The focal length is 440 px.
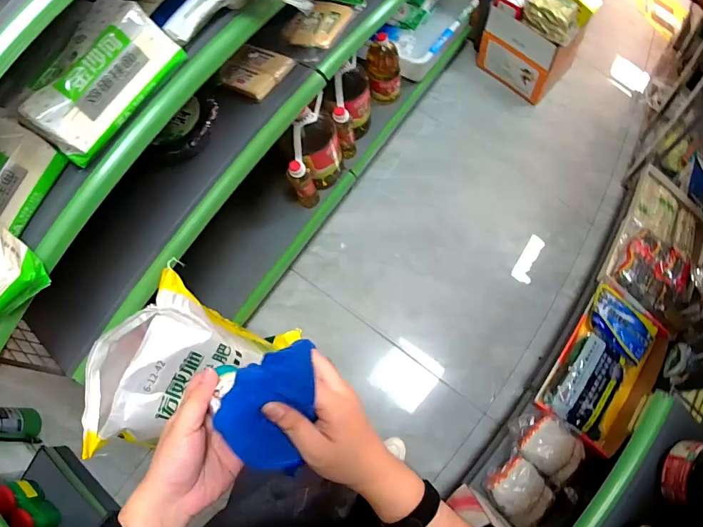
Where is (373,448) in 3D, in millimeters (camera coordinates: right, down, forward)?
(22, 148, 334)

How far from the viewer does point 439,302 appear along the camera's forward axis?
4.491 feet

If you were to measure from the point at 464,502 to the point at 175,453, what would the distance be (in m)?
0.842

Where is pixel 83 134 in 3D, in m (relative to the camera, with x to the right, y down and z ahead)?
(-0.361, -0.192, 0.512)

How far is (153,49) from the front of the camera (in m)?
0.550

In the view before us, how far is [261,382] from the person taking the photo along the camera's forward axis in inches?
12.38

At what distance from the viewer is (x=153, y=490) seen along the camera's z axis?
292 millimetres

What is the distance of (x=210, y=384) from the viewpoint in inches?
13.49

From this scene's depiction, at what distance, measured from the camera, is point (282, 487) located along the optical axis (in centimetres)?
56.8

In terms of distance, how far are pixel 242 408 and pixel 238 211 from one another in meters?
0.983

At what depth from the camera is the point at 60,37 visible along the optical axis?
0.500m

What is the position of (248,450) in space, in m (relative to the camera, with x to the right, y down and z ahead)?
(-0.077, 0.146, 0.314)

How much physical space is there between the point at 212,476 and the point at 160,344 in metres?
0.504

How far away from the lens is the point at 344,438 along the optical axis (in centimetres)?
32.6

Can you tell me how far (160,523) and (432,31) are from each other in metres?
1.589

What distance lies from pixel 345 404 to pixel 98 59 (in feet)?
1.784

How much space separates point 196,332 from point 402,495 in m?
0.581

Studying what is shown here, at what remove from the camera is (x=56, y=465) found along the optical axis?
1072 mm
